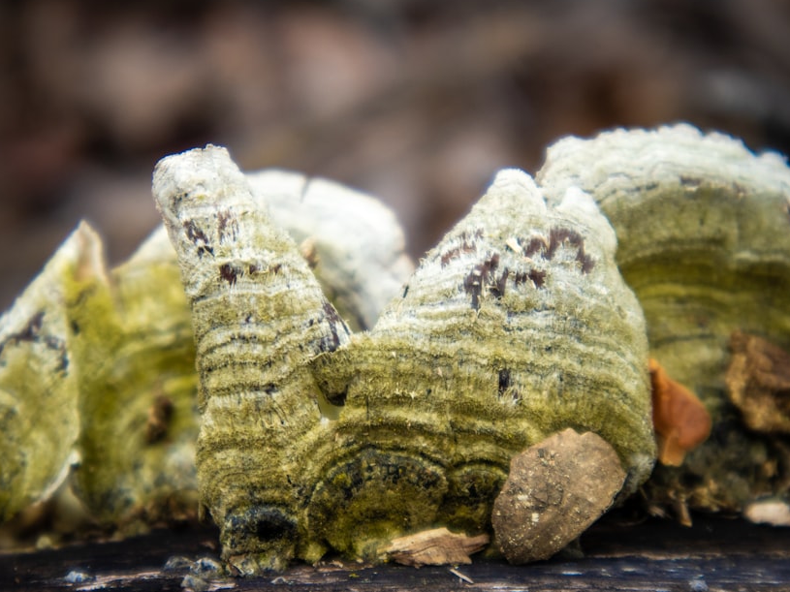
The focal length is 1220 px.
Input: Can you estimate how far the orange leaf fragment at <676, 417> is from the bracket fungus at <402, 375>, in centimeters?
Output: 3.1 cm
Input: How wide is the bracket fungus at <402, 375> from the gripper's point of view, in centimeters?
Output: 3.8 cm
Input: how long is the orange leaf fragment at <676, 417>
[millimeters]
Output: 10 mm
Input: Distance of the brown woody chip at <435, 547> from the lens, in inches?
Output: 4.2 in
